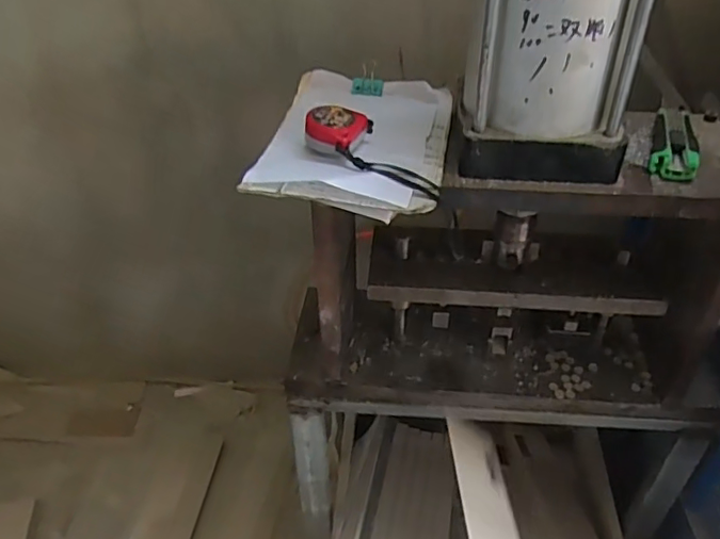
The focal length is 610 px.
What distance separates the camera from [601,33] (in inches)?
18.03

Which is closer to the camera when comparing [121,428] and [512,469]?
[512,469]

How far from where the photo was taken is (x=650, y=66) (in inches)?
28.35

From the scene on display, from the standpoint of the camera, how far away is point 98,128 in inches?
36.45

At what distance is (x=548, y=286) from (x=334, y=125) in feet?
0.943

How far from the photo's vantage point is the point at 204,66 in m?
0.875

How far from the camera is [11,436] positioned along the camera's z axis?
4.081ft

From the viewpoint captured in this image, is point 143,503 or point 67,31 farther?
point 143,503

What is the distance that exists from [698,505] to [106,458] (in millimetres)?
1009

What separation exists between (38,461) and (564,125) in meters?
1.165

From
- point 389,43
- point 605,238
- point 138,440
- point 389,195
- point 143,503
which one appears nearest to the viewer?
point 389,195

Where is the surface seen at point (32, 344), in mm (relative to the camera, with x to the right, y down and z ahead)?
(-703, 162, 1317)

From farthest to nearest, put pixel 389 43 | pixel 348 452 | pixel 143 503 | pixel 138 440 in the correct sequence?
pixel 138 440 > pixel 143 503 > pixel 348 452 > pixel 389 43

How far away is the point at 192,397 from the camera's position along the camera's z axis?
4.167 ft

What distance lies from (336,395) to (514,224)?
0.289 m

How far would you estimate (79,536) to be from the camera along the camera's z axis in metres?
1.032

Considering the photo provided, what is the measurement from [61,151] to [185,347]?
1.491 feet

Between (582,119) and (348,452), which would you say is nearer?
(582,119)

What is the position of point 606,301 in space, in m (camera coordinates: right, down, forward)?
(0.259, 0.034, 0.633)

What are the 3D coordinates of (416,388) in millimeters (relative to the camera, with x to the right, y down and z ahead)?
(67, 140, 715)

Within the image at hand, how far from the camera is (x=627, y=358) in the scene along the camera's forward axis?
0.735 metres

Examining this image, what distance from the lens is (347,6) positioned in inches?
32.41

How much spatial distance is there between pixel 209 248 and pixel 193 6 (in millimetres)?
415
